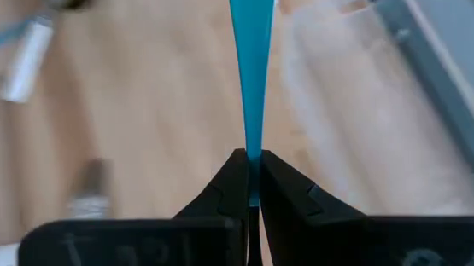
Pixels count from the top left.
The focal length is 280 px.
Taking its longest dimension, the white handle at (16, 89) measures about 89mm.
